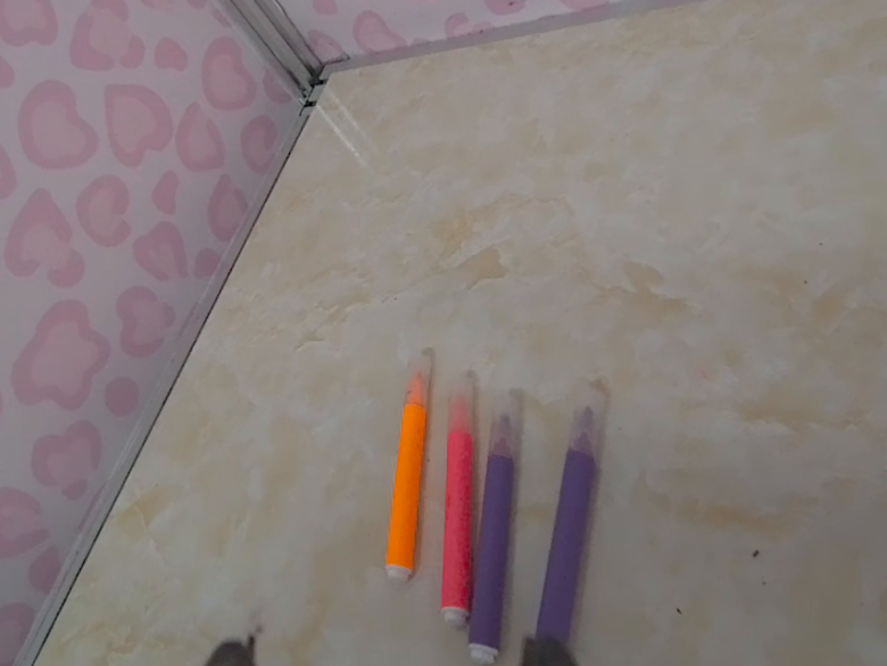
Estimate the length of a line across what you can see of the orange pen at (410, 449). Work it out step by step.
Actual size ≈ 13.7 cm
Endpoints: (399, 580), (419, 354)
Apparent size = √((419 - 399)² + (580 - 354)²) = 227 px
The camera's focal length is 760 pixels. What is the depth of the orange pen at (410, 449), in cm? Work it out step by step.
Distance from the camera = focal length × actual size / apparent size = 760 × 13.7 / 227 = 45.9 cm
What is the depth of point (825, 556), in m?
0.330
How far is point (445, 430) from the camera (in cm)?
47.2
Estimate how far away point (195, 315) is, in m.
0.746
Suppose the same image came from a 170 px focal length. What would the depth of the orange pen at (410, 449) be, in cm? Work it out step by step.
Distance from the camera = focal length × actual size / apparent size = 170 × 13.7 / 227 = 10.3 cm
